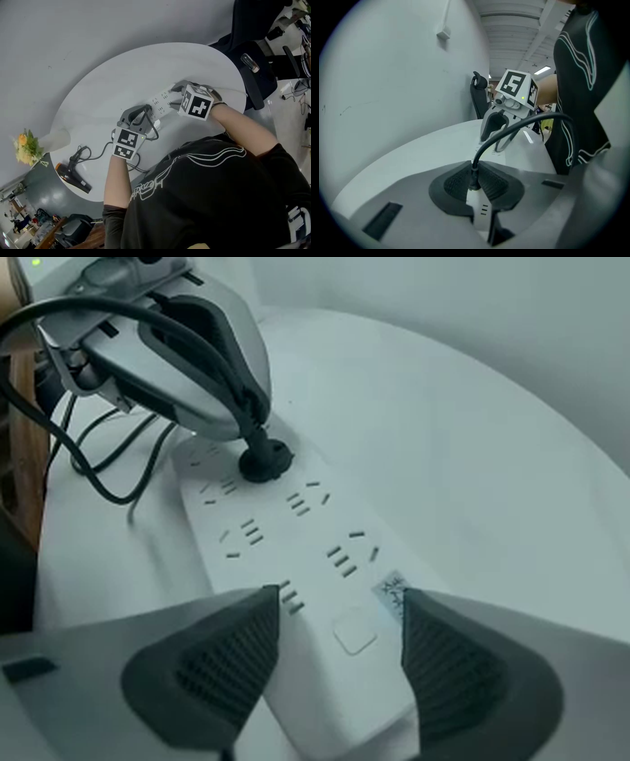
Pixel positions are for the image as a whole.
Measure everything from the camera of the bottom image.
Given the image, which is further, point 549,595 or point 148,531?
point 148,531

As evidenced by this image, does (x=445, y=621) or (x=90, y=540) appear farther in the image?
(x=90, y=540)

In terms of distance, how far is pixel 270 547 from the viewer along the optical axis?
0.144m

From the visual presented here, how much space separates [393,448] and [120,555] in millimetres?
226

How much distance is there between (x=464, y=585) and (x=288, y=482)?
0.390 ft

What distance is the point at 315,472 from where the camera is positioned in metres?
0.168

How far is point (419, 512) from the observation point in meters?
0.172

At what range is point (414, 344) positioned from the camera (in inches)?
13.33

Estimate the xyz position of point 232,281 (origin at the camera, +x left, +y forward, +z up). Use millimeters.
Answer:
(167, 397, 424)

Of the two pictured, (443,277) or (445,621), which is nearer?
(445,621)

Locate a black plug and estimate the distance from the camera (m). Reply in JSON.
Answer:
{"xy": [262, 457], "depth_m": 0.161}

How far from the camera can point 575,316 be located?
6.26 inches

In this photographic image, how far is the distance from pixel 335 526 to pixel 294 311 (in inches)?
23.44

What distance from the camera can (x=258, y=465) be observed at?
0.550ft

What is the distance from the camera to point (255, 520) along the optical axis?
0.155 m

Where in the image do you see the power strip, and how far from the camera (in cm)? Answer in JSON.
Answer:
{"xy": [319, 612], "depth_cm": 12.7}

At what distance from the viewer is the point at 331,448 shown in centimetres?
22.0

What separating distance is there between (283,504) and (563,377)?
0.330 metres

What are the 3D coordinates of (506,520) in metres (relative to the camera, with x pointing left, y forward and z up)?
(-0.126, 0.158, -0.012)
